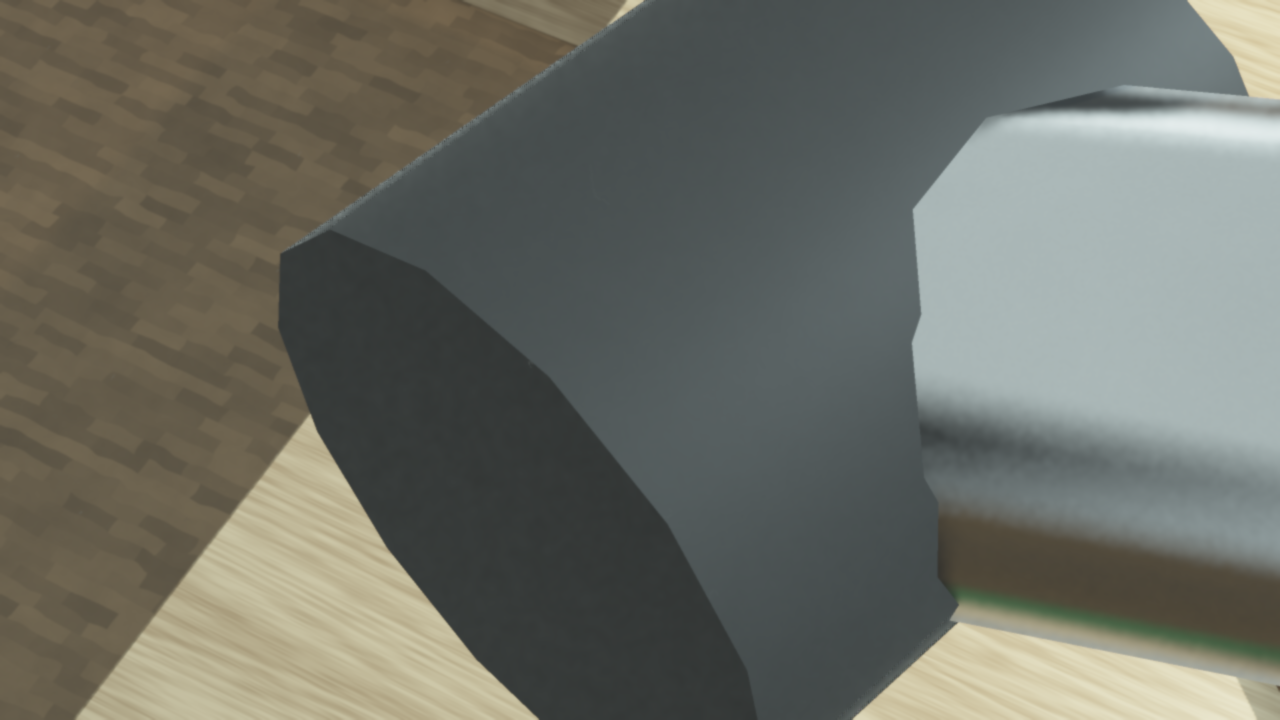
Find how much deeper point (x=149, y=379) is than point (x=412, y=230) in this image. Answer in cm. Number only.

167.0

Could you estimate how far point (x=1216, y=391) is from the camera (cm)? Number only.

29.3

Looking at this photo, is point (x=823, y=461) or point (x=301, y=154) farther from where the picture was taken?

point (x=301, y=154)

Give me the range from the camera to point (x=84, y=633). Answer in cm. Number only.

183.6

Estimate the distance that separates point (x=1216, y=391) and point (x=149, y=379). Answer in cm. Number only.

175.8

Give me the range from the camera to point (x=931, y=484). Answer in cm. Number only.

31.4

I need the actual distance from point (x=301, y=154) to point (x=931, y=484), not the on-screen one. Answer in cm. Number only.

186.1

